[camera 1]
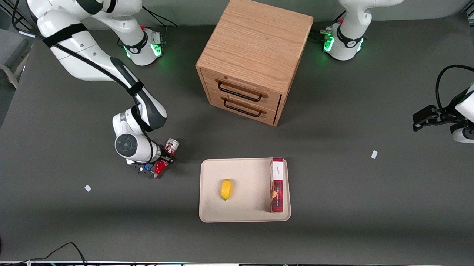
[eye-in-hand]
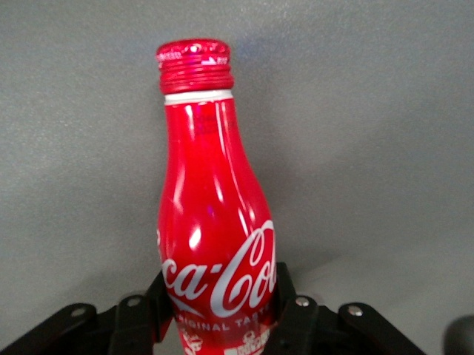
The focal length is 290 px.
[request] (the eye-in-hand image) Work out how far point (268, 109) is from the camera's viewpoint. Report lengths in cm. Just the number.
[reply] 14.0
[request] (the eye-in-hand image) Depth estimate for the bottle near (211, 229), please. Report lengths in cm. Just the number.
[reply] 10.4
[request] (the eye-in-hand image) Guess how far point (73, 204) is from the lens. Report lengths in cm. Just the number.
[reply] 14.4
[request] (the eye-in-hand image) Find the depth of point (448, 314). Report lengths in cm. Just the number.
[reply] 18.4
